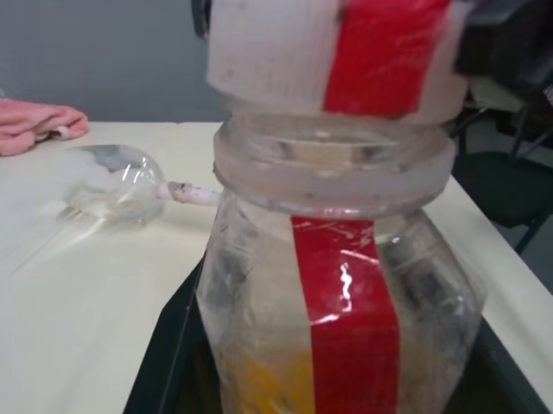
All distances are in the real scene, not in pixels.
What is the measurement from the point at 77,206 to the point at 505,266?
1.328 ft

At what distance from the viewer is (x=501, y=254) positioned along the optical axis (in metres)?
0.294

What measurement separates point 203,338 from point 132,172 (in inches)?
11.29

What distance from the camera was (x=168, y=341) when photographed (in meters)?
0.061

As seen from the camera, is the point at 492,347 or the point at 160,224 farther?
the point at 160,224

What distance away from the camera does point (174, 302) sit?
69mm

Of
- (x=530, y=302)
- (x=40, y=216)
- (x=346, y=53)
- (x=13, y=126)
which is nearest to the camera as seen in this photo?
(x=346, y=53)

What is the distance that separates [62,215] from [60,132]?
11.04 inches

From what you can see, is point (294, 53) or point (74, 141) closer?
point (294, 53)

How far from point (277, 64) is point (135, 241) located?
0.279 m

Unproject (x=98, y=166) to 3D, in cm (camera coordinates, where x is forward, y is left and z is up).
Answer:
(31.9, 16.7, 4.1)

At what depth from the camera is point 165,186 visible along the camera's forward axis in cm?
30.9

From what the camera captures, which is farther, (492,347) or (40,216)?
(40,216)

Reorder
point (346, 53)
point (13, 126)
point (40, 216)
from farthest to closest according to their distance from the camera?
point (13, 126), point (40, 216), point (346, 53)

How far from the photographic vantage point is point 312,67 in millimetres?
61

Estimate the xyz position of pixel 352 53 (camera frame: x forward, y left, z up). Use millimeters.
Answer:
(56, -13, 26)

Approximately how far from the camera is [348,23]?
5.3cm

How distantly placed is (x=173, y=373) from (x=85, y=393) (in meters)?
0.173

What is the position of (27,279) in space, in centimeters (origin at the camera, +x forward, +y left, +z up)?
(26.6, 19.5, -5.5)

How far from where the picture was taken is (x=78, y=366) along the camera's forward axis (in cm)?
19.9

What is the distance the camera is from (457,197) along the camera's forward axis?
0.378 m

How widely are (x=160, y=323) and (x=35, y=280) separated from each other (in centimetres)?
26.1

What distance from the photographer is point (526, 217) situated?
0.878 m
